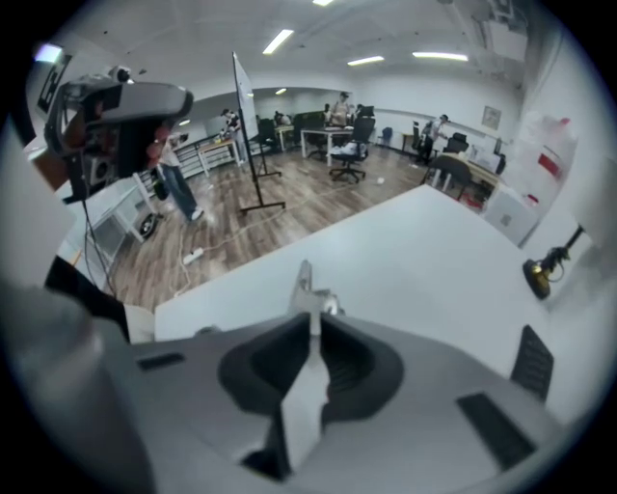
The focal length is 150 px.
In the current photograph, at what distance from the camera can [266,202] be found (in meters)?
1.96

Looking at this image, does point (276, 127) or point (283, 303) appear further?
point (276, 127)

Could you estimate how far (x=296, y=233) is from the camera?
1.46 metres

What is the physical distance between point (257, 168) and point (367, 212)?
363.0 cm

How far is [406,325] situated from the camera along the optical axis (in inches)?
6.44

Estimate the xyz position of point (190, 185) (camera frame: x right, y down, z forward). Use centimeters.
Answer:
(-316.0, -146.2, 289.9)

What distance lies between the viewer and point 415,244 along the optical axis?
0.26 meters

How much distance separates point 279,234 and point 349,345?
1.44 m

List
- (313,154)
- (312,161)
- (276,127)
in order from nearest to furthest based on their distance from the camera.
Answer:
(312,161)
(313,154)
(276,127)

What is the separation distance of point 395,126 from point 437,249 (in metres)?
6.10

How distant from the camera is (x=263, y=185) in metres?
2.38

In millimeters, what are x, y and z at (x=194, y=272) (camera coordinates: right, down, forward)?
(-1131, 287, 1127)

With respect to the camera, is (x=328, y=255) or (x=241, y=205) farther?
(x=241, y=205)

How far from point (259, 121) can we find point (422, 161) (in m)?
5.21

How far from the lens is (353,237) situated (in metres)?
0.29

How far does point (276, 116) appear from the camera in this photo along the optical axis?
13.141 ft

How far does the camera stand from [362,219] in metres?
0.33
